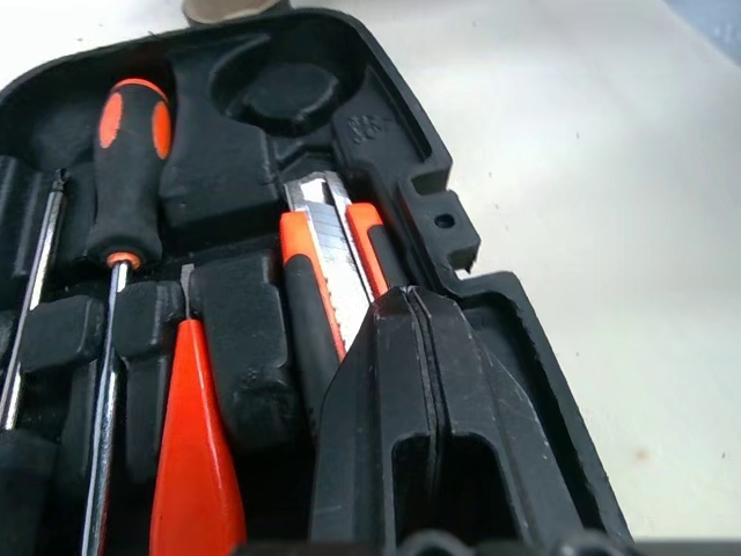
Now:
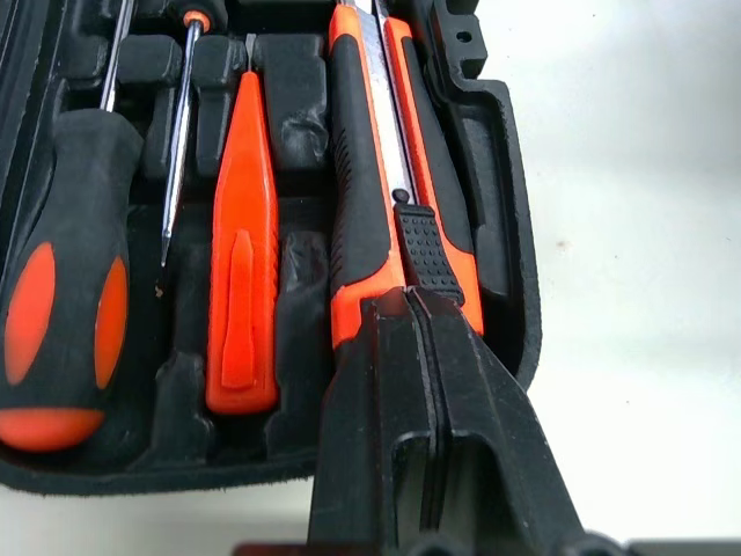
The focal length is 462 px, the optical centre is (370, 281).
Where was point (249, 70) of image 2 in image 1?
[187, 316]
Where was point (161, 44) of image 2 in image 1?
[74, 310]
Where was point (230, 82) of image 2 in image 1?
[164, 340]
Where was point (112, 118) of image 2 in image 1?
[4, 441]
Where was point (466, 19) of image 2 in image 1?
[441, 198]
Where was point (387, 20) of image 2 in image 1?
[347, 208]
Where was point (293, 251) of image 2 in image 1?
out of view
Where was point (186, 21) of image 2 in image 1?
[110, 264]
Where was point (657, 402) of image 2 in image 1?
out of view
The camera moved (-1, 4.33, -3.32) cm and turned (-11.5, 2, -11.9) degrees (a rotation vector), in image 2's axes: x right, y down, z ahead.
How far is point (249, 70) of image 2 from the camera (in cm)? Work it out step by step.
In image 1: (187, 316)
Lens distortion: small
Corrected for the turn = (187, 316) rotated by (11.5, -2, 11.9) degrees = (172, 182)
Parallax in y = 182 - 70 = 112 px
Pixels from centre = 182 - 281 = -99 px
Depth = (focal length · move down - pixels from centre · move ahead) / parallax = (462 · 4.33 - (-99) · (-3.32)) / 112 = (2000.46 - 328.68) / 112 = 1671.78 / 112 = 14.9 cm
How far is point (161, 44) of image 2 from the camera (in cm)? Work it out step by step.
In image 1: (74, 310)
Lens distortion: small
Corrected for the turn = (74, 310) rotated by (11.5, -2, 11.9) degrees = (54, 150)
Parallax in x = 54 - 161 = -107 px
Pixels from centre = 54 - 370 = -316 px
Depth = (focal length · move right - pixels from centre · move ahead) / parallax = (462 · (-1) - (-316) · (-3.32)) / (-107) = (-462 - 1049.12) / (-107) = -1511.12 / (-107) = 14.1 cm
